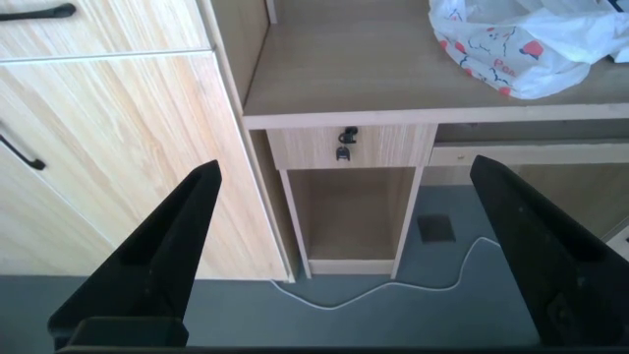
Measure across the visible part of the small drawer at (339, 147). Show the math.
True span ≈ 27.7 cm
Opposite edges: (272, 149), (432, 145)
Span in pixels = √((432 − 272)² + (149 − 145)²) = 160 px
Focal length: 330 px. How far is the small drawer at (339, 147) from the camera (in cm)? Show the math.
Distance from the camera = focal length × true span / span in pixels = 330 × 27.7 / 160 = 57.1 cm
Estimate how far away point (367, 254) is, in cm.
95.7
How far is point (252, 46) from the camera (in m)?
0.570
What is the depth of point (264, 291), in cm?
102.6
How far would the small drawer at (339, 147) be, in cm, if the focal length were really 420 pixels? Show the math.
Distance from the camera = focal length × true span / span in pixels = 420 × 27.7 / 160 = 72.7 cm
